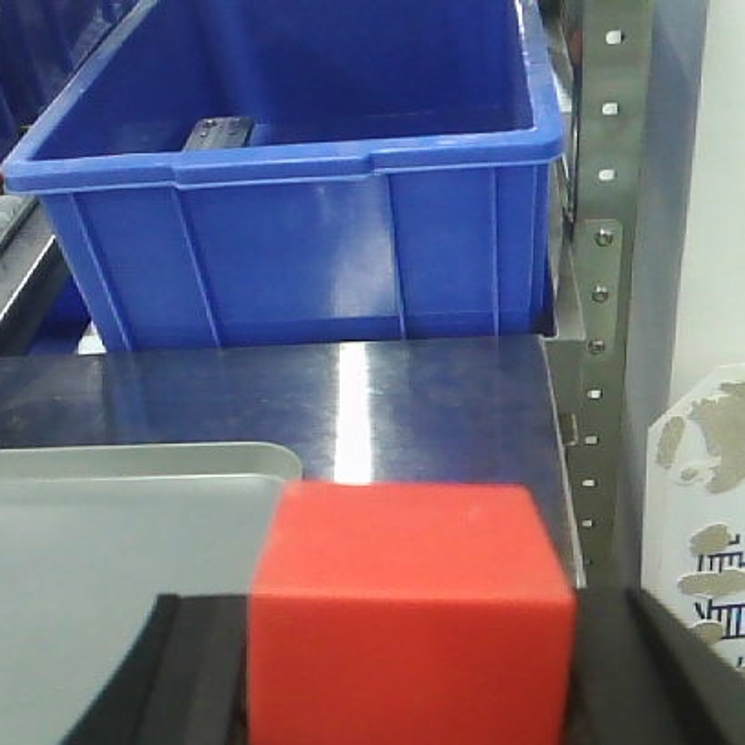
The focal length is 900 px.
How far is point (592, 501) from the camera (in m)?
0.826
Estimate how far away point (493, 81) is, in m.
0.937
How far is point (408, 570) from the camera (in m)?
0.091
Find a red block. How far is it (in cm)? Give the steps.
Location: (413, 603)
Opposite edges: (248, 669), (566, 678)
Span in the image = sqrt((566 - 248)^2 + (678 - 669)^2) = 318 px
True span ≈ 3.1 cm
Distance = focal length * true span / span in the image = 900 * 3.1 / 318 = 8.8 cm
